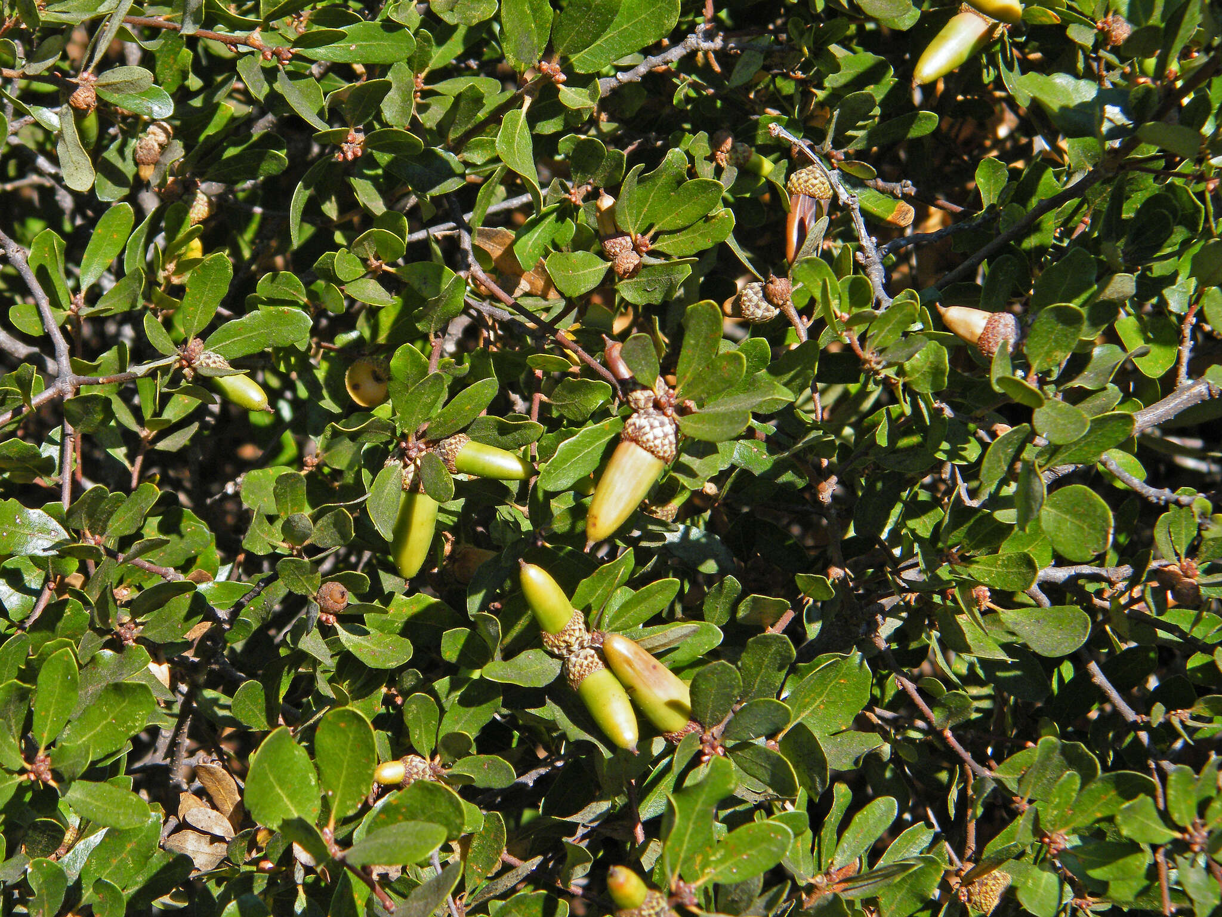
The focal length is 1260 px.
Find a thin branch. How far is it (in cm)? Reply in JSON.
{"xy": [855, 213], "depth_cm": 27.3}
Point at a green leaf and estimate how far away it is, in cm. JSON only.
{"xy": [694, 821], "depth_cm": 21.1}
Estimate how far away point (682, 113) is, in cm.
30.9
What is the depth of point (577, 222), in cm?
26.8
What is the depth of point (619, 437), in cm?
23.6
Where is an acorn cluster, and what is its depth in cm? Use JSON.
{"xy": [607, 667], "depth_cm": 24.1}
